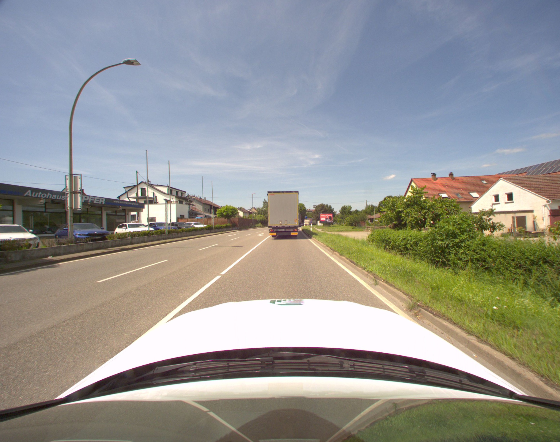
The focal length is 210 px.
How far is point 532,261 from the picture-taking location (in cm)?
499

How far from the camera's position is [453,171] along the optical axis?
37709 mm

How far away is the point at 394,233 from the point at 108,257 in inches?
554

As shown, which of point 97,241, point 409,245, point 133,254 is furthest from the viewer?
point 97,241

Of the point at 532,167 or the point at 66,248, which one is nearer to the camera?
the point at 66,248

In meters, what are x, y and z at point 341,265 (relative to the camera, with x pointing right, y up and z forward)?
(1.93, -1.52, 7.06)

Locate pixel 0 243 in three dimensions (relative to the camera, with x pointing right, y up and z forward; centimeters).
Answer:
(-1225, -99, 906)

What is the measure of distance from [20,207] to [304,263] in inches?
984

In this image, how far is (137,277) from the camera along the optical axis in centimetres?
587

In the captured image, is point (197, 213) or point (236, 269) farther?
point (197, 213)

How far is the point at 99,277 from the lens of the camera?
5.91 metres

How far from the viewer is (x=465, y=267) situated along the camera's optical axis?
5896mm

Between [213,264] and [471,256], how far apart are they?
27.2 ft

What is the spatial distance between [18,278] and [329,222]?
5816cm

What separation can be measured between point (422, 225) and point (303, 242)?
7102 mm

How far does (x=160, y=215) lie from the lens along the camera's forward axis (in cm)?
3841

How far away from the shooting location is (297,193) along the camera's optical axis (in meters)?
16.8

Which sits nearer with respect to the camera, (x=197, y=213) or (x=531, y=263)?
(x=531, y=263)

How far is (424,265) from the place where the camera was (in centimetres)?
662

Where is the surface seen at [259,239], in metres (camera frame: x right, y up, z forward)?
(-2.06, -1.66, 17.69)

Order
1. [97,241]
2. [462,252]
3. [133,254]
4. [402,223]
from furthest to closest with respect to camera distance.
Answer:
[97,241] > [402,223] > [133,254] > [462,252]

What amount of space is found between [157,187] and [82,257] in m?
40.0

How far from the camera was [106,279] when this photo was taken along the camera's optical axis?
566 cm
